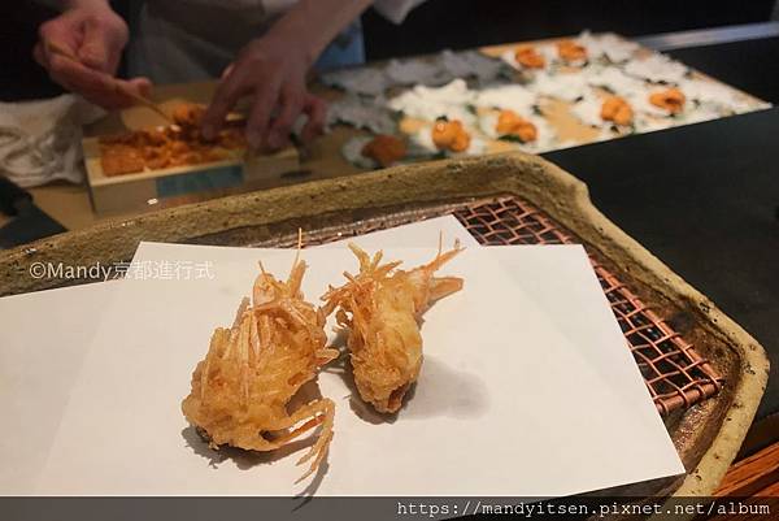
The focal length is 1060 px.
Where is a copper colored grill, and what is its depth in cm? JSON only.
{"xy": [631, 313], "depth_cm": 34.5}
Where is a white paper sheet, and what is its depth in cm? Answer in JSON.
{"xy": [453, 415], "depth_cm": 30.9}
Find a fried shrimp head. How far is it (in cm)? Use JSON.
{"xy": [265, 374], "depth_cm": 30.4}
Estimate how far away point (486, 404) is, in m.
0.311
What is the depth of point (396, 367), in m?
0.306
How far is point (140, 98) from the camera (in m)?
0.498
